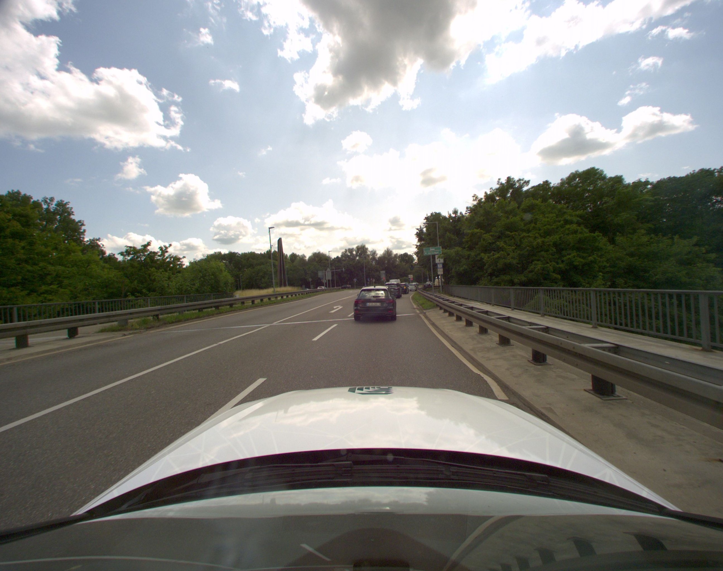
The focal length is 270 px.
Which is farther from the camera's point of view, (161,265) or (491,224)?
(491,224)

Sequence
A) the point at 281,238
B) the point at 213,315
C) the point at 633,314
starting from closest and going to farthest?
1. the point at 633,314
2. the point at 213,315
3. the point at 281,238

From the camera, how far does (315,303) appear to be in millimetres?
22058

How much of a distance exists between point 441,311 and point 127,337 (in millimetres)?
11931

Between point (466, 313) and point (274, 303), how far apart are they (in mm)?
16271

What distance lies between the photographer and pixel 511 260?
1917cm

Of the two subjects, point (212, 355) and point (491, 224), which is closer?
point (212, 355)

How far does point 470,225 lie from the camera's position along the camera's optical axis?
29105 mm

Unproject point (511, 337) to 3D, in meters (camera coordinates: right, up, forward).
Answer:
(2.54, -0.93, 4.73)

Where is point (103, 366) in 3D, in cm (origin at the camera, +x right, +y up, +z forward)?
(-517, -160, 533)

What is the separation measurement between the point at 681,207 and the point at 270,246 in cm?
5515

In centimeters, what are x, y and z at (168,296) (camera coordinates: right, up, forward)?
(-1236, -79, 1685)

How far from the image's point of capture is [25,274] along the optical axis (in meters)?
12.9

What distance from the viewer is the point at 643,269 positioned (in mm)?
23403

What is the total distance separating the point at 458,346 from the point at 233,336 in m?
6.51

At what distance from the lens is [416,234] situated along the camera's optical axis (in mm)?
49712

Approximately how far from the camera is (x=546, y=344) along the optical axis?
12.5ft

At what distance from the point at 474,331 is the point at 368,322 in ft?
14.0

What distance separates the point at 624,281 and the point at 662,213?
26.9 m

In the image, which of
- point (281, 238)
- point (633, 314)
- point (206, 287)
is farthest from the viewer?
point (281, 238)

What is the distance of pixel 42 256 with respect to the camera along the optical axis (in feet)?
40.3

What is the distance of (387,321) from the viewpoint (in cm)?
1092

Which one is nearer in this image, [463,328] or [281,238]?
[463,328]
